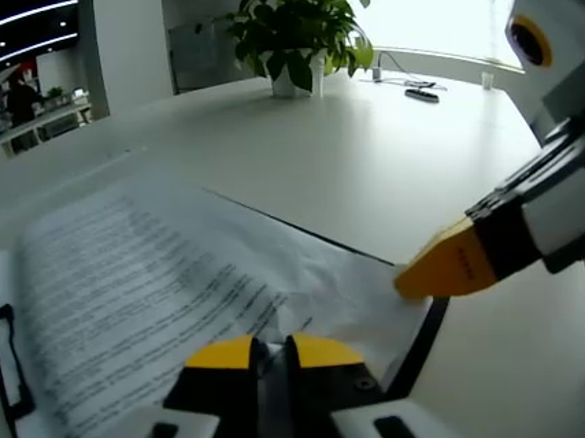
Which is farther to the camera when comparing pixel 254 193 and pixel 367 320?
pixel 254 193

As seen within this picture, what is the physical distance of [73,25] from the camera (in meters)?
3.560

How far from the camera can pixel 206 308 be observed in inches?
5.39

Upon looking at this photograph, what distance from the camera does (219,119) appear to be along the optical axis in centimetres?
53.1

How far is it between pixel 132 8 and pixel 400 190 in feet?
9.652

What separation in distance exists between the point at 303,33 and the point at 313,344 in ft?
1.924

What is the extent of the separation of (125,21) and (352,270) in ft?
9.644

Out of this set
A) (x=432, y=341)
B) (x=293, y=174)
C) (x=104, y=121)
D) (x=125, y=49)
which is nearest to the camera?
(x=432, y=341)

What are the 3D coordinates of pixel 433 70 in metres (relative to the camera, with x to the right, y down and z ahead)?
(1.045, -1.054, 1.708)

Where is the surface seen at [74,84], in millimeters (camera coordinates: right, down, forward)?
(-4493, -2783, 4225)

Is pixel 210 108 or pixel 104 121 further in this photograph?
pixel 104 121

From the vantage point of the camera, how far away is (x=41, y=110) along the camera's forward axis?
2687 mm

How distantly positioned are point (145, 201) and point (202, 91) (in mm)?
939

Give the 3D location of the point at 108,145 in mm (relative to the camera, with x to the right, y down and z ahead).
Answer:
(-353, -140, 463)

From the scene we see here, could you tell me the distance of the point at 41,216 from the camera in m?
0.244

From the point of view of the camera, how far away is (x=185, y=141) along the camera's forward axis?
0.422m

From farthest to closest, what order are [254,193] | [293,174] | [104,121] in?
[104,121], [293,174], [254,193]

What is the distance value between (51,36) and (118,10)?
157.94 inches

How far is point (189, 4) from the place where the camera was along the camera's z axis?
258.8 centimetres

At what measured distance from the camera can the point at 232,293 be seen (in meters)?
0.145

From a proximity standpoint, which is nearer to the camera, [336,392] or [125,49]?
[336,392]

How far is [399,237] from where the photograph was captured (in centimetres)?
19.6

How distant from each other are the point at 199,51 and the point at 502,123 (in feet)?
10.375
